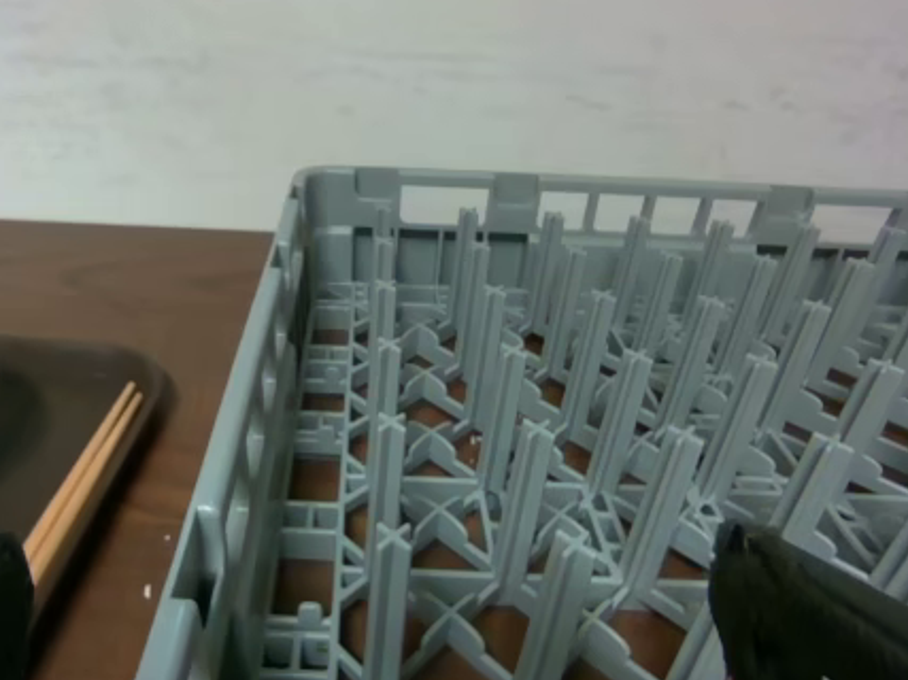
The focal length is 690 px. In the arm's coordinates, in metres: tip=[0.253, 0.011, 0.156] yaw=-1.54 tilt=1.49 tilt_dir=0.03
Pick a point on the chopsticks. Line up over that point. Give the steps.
Chopsticks: at (88, 485)
Where the gripper would land: below the image
Gap right in the image ≈ -0.124 m
Gap up in the image ≈ 0.180 m
Image right, in the arm's axes = (cos(yaw), sin(yaw)) = (cos(-1.54), sin(-1.54)) = (0.031, -1.000)
Image up, in the arm's axes = (-sin(yaw), cos(yaw)) = (1.000, 0.031)
Move = gap right · image right + gap up · image up = -0.124 · (0.031, -1.000) + 0.180 · (1.000, 0.031) = (0.176, 0.130) m
Goal = tip + move = (0.253, 0.011) + (0.176, 0.130) = (0.429, 0.141) m
Length of the move = √(0.176² + 0.130²) = 0.219 m
Lined up before moving (within 0.02 m)? 0.219 ≥ 0.02, so no
